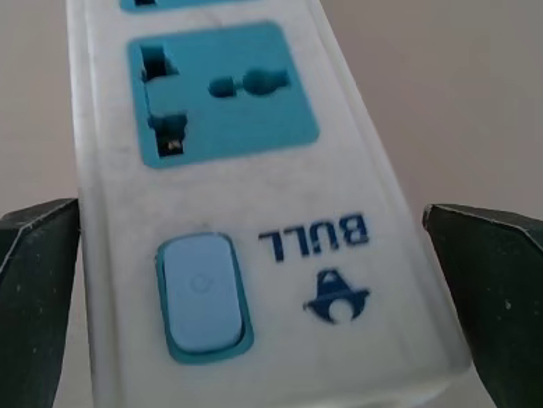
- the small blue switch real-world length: 1.9 centimeters
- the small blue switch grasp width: 1.3 centimeters
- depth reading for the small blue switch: 8.4 centimeters
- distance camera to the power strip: 10.4 centimeters
